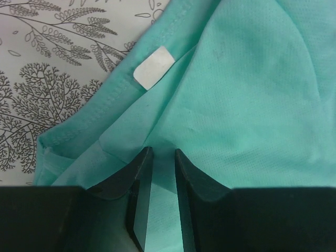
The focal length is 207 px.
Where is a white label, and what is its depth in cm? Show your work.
Position in the image: (153, 68)
Edges: (138, 81), (170, 53)
Size in pixels = sqrt((170 - 138)^2 + (81 - 53)^2) = 43 px
Real size ≈ 2.7 cm
Distance = focal length * real size / size in pixels = 207 * 2.7 / 43 = 13.0 cm
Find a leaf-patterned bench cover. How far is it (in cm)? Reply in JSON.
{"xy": [47, 63], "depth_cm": 12.6}
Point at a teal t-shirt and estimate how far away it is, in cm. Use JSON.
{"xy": [246, 105], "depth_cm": 15.3}
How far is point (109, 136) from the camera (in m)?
0.141
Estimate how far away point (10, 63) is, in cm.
12.3
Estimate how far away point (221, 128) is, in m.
0.153
